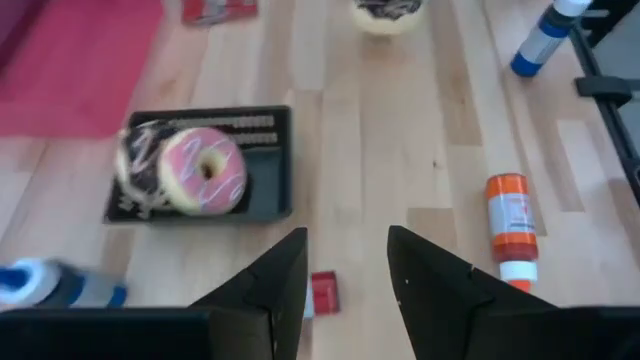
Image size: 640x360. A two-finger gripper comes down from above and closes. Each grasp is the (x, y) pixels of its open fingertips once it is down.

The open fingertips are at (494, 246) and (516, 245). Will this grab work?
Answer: No

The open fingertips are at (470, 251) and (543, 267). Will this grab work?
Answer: Yes

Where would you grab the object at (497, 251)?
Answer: [[468, 239], [541, 238]]

